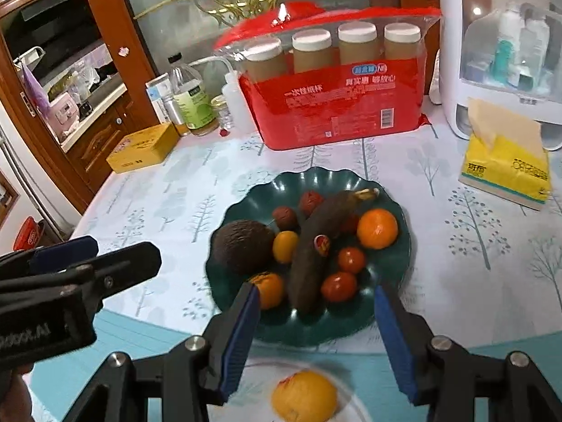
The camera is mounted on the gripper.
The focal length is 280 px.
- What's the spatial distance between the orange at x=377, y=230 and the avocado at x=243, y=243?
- Approximately 14 cm.
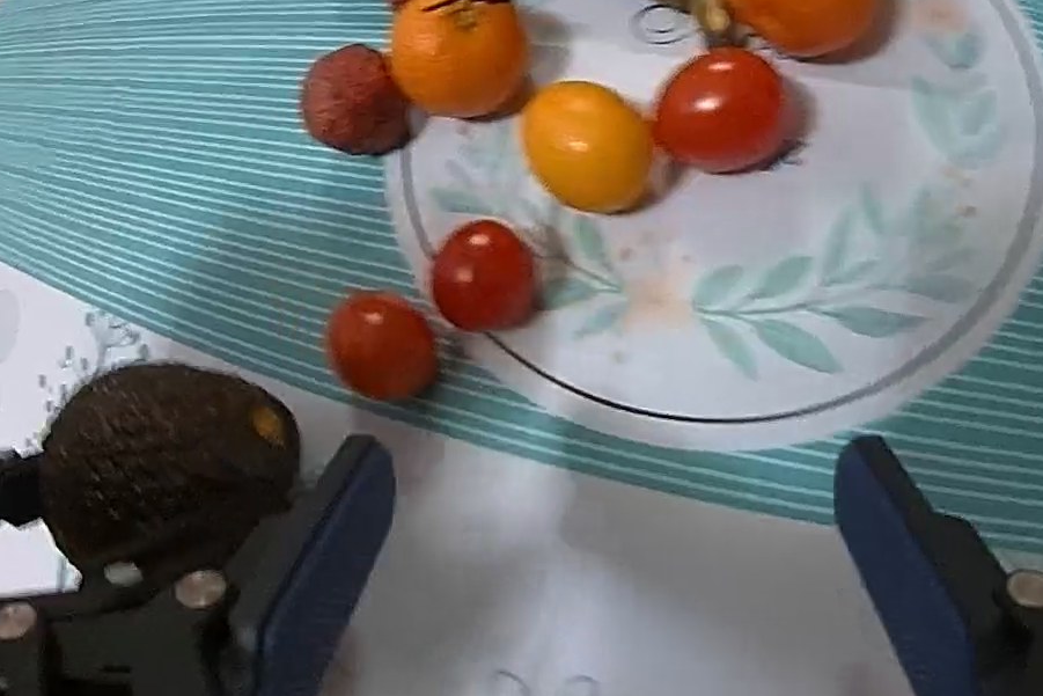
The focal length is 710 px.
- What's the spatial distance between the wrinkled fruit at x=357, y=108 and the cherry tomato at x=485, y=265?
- Approximately 6 cm.
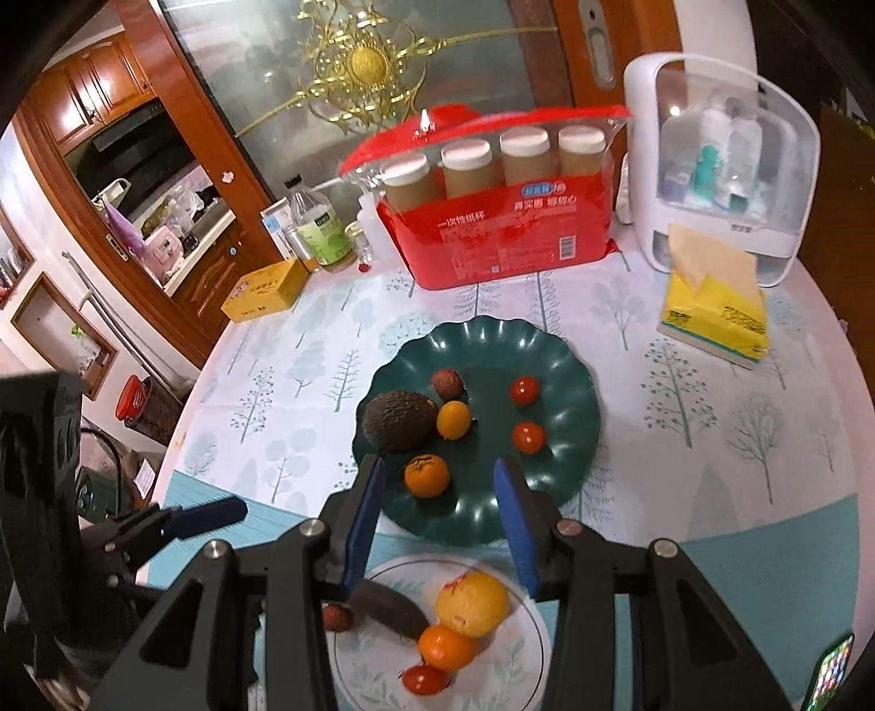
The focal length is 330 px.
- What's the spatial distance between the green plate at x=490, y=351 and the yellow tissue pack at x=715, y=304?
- Approximately 26 cm.
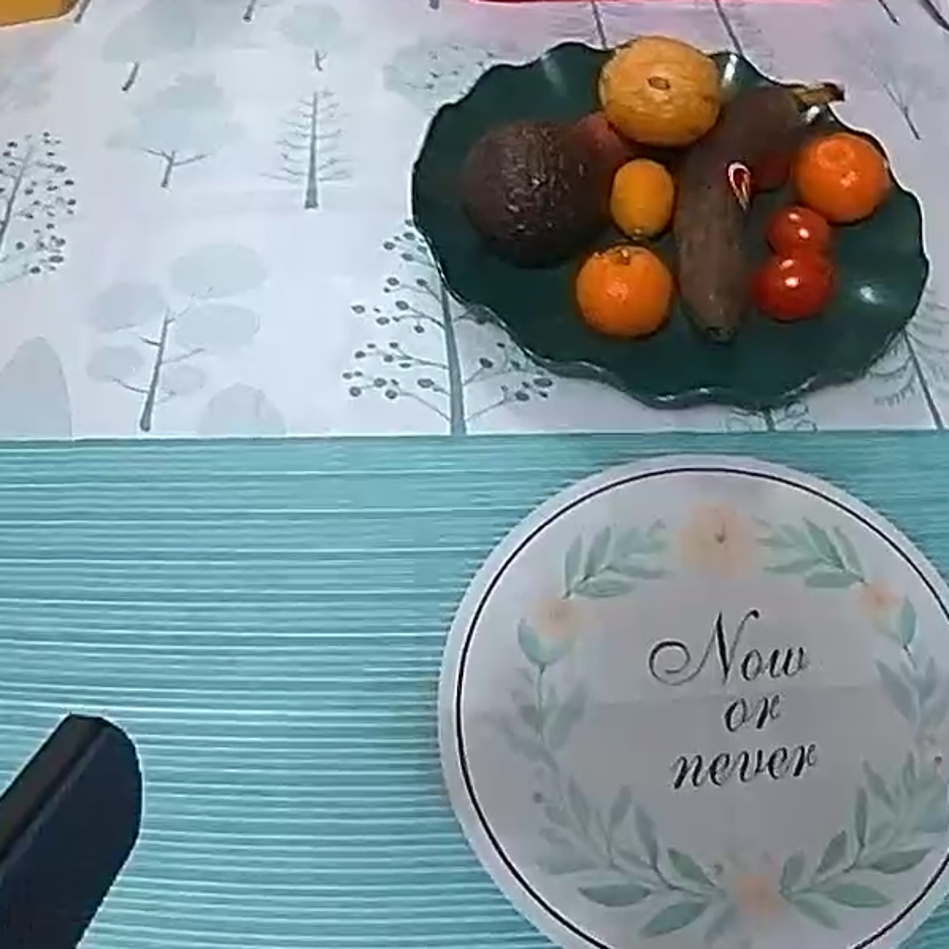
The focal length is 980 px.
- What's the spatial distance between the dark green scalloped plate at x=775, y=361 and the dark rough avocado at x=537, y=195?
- Approximately 12 cm.
